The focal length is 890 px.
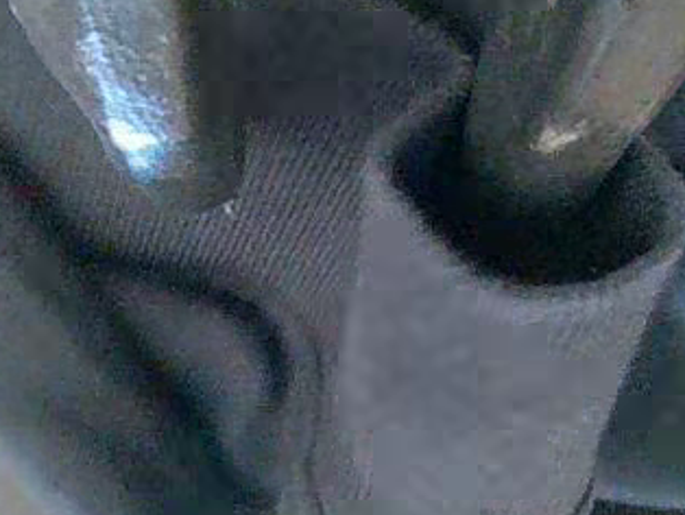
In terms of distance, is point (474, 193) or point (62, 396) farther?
point (62, 396)

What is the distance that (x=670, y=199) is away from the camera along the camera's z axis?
68mm

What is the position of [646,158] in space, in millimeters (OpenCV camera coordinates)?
(24, -8, 70)

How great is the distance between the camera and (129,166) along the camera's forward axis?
7.5 centimetres

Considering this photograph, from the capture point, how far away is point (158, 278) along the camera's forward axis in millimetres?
115

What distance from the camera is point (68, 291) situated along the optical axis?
11.6 cm

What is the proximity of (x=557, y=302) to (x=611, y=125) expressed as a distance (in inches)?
0.52

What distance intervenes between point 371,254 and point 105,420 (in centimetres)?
6.2

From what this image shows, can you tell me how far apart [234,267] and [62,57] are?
1.95 inches

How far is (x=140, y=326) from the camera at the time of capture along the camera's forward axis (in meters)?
0.119

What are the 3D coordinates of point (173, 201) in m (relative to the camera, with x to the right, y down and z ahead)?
(-0.015, -0.005, 0.080)

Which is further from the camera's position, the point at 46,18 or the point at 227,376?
the point at 227,376

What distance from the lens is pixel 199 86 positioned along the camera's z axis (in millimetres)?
68

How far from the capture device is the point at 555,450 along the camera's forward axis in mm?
81

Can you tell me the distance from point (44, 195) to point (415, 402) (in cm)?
6.0

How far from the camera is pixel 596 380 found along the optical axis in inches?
2.89

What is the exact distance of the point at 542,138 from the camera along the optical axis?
2.57 inches

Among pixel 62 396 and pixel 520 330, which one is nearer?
pixel 520 330

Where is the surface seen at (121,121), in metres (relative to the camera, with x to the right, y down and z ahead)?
(-0.017, -0.011, 0.070)

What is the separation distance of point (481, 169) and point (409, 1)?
1.36 inches

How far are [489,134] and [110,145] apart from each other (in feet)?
0.101
